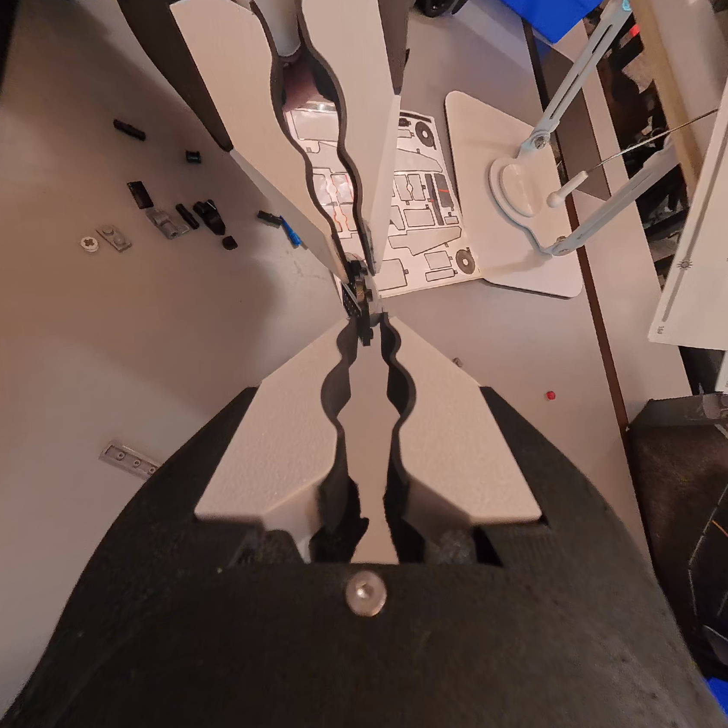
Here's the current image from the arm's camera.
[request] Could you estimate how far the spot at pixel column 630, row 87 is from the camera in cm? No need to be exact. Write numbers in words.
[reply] one hundred ninety-three centimetres
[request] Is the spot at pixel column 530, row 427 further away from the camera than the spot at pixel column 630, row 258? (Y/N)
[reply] N
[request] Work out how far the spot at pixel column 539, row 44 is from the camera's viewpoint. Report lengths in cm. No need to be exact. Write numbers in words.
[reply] forty-nine centimetres
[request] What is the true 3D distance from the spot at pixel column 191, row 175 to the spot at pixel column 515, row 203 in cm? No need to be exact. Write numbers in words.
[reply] thirty centimetres
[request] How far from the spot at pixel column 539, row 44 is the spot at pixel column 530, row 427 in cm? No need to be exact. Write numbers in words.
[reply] sixty-seven centimetres
